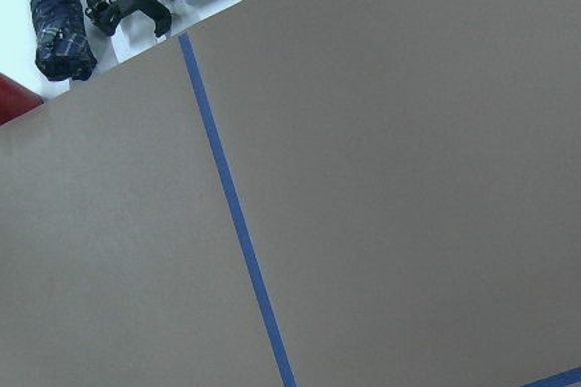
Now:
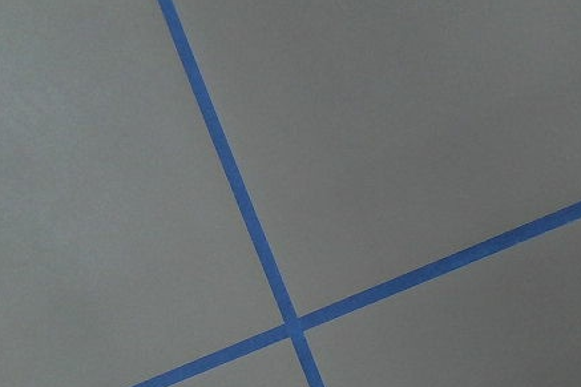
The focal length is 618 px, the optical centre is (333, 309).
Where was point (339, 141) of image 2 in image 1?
[361, 303]
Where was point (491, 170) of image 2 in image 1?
[490, 337]
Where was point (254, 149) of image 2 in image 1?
[290, 304]
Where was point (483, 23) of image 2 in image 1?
[487, 212]
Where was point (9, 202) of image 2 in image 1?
[85, 332]
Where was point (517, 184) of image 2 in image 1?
[513, 351]
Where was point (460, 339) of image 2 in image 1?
out of view
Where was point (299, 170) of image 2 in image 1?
[326, 325]
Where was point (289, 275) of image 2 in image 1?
out of view
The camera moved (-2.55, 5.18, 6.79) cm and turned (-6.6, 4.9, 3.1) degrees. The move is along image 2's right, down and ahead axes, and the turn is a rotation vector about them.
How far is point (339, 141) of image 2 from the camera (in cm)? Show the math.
In image 1: (361, 303)
Lens distortion: small
Without the rotation = (361, 303) rotated by (6.6, -4.9, -3.1) degrees = (306, 231)
Shift in y = 231 - 141 = 90 px
Pixels from centre = 231 - 309 = -78 px
Depth = (focal length * move down - pixels from centre * move ahead) / shift = (618 * 5.18 - (-78) * 6.79) / 90 = (3201.24 - (-529.62)) / 90 = 3730.86 / 90 = 41.5 cm
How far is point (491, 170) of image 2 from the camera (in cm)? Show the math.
In image 1: (490, 337)
Lens distortion: small
Without the rotation = (490, 337) rotated by (6.6, -4.9, -3.1) degrees = (434, 259)
Shift in y = 259 - 170 = 89 px
Pixels from centre = 259 - 309 = -50 px
Depth = (focal length * move down - pixels from centre * move ahead) / shift = (618 * 5.18 - (-50) * 6.79) / 89 = (3201.24 - (-339.5)) / 89 = 3540.74 / 89 = 39.8 cm
